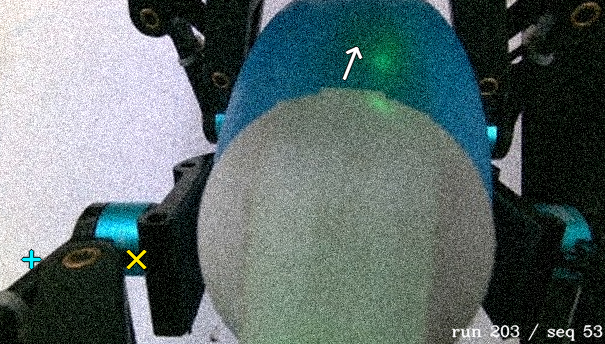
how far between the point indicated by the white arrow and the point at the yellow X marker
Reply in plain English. That's roughly 5.8 cm.
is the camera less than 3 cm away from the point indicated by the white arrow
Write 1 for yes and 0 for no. 0
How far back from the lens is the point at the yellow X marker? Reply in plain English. Around 7.6 cm.
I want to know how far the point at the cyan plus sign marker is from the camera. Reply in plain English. Depth: 36.1 cm.
